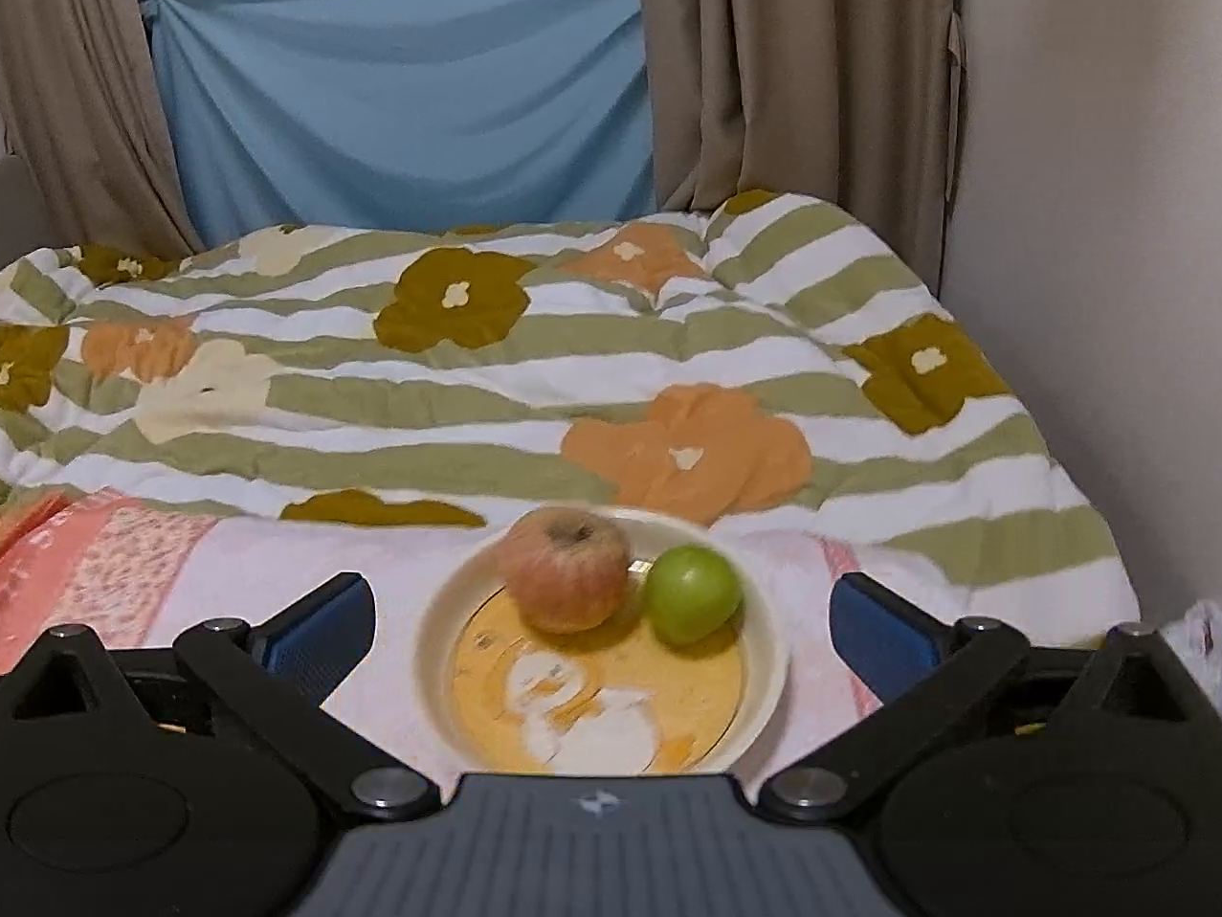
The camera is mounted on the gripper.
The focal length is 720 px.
How wide does the hand have to open to take the green apple? Round it. Reply in plain English.
=> Side to side, the width of the green apple is about 5 cm.
How far into the scene is the green apple, counting from the camera? Round it. Reply in plain English.
=> The green apple is at a depth of 36 cm.
